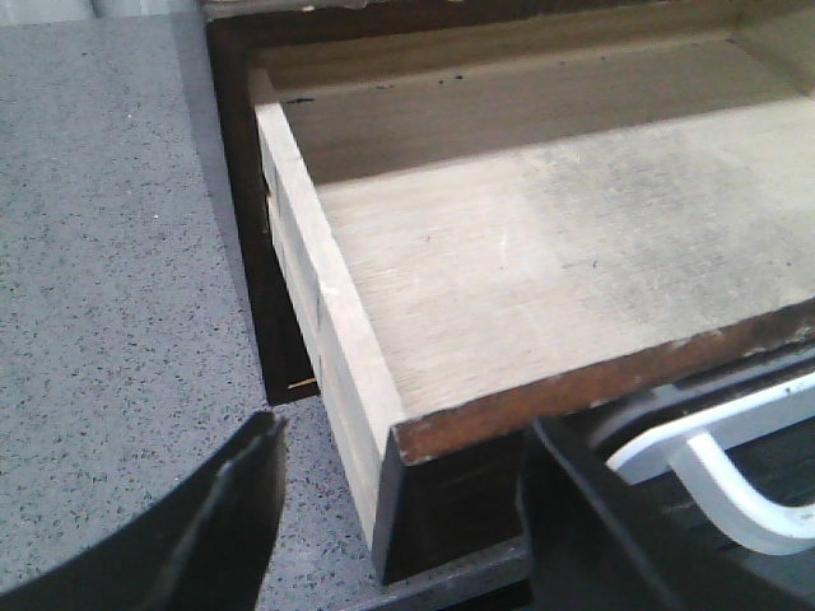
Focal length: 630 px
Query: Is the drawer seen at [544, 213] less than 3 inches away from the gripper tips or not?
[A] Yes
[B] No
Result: B
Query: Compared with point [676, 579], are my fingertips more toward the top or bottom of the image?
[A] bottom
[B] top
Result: B
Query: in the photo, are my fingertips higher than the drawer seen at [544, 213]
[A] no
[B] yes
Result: A
